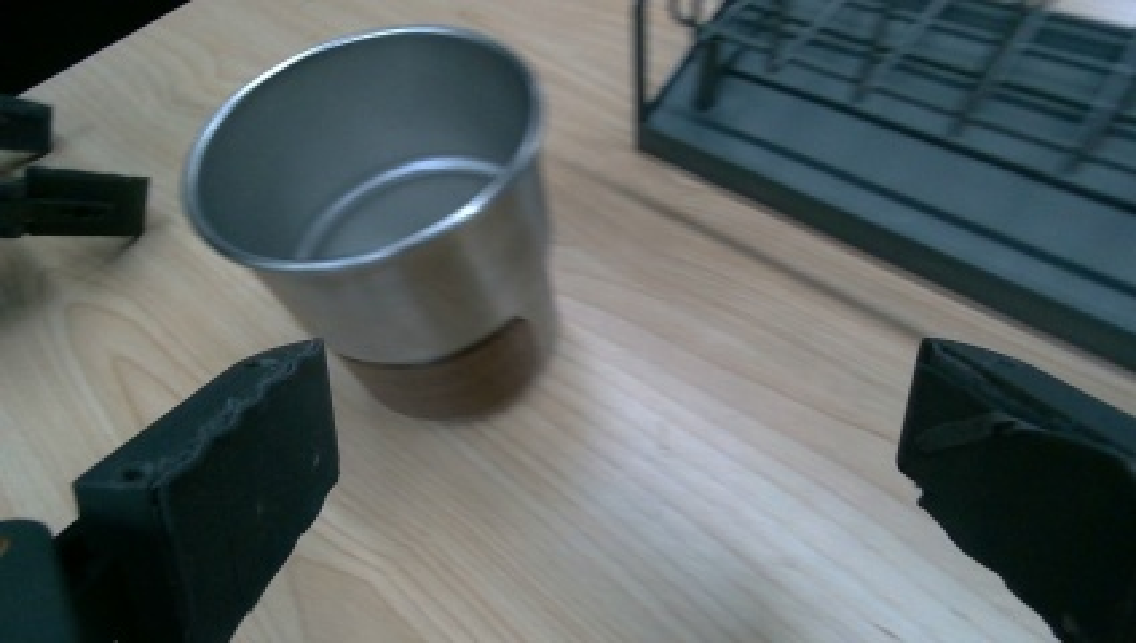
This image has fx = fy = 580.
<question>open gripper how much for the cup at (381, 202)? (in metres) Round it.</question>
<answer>0.07 metres.</answer>
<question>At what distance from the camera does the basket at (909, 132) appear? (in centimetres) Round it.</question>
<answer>19 centimetres.</answer>
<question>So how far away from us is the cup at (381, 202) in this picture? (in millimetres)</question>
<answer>167 millimetres.</answer>
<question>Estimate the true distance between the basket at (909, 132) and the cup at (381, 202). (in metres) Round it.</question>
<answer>0.17 metres.</answer>
